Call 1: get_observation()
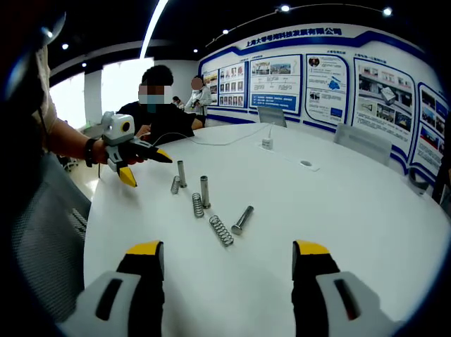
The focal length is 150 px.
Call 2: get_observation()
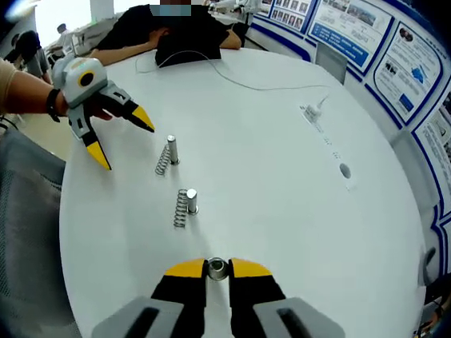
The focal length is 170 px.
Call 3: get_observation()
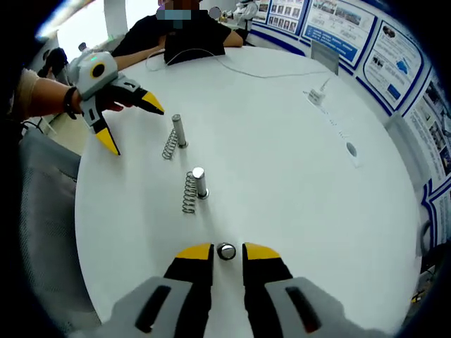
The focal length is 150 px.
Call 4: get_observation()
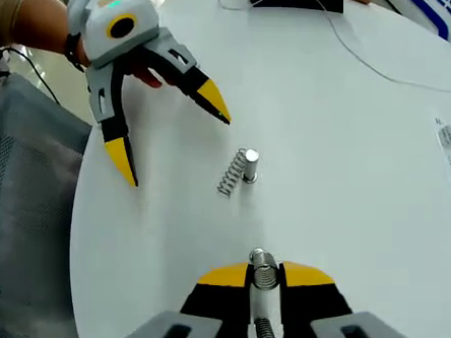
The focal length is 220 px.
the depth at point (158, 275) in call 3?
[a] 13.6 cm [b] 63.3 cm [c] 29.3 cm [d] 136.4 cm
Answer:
[a] 13.6 cm
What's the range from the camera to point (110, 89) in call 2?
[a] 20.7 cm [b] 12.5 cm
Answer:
[a] 20.7 cm
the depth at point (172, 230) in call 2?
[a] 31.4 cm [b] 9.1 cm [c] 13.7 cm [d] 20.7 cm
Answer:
[d] 20.7 cm
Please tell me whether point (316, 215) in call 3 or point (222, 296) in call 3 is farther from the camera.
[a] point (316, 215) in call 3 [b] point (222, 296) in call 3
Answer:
[a] point (316, 215) in call 3
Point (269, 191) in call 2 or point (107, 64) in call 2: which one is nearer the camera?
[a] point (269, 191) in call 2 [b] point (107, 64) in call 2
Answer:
[a] point (269, 191) in call 2
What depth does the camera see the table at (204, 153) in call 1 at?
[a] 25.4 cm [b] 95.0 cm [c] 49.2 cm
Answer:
[c] 49.2 cm
